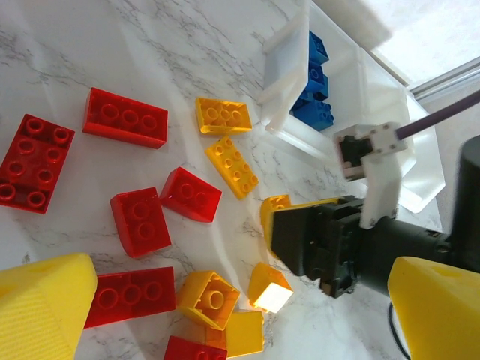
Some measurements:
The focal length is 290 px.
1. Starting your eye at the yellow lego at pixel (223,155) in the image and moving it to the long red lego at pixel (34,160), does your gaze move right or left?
left
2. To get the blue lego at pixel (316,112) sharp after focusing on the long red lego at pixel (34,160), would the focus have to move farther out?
yes
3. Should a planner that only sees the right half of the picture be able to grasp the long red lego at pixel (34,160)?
no
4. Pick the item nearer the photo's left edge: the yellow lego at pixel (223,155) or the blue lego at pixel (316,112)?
the yellow lego
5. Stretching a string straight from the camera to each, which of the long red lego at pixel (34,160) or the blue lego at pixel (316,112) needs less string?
the long red lego
